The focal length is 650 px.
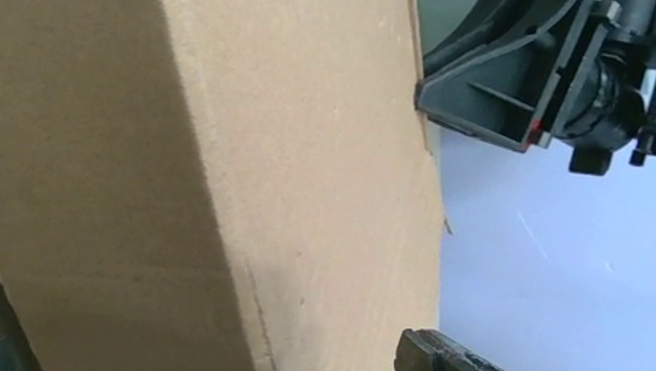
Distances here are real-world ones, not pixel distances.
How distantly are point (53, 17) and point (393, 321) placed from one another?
202mm

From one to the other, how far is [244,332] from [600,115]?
385mm

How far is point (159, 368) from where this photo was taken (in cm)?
13.9

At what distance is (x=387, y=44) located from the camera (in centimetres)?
29.2

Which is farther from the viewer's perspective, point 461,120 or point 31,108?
point 461,120

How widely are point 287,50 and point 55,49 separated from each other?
2.39 inches

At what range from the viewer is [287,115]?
6.04 inches

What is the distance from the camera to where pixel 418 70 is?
37.0 cm

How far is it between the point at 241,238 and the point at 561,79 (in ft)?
1.111

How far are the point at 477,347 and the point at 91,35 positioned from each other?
727 mm

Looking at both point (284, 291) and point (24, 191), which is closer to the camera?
point (24, 191)

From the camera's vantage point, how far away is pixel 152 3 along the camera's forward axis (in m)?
0.100

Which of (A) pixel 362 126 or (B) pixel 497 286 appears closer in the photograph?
(A) pixel 362 126

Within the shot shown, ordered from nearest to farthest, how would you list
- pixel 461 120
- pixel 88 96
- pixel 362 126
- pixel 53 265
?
pixel 88 96
pixel 53 265
pixel 362 126
pixel 461 120

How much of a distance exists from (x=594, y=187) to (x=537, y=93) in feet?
1.254

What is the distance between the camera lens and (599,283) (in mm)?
732

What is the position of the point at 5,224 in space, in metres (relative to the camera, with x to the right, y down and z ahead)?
(-0.068, 0.008, 0.130)

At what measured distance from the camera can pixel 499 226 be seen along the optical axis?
0.773 m

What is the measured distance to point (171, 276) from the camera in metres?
0.125

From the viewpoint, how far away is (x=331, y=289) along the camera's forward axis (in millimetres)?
186

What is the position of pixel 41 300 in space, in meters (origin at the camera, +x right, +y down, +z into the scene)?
(-0.064, 0.026, 0.138)

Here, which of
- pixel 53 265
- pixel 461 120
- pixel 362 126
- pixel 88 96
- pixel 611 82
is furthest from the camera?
pixel 611 82

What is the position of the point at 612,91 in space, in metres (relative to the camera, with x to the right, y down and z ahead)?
(0.183, -0.060, 0.454)
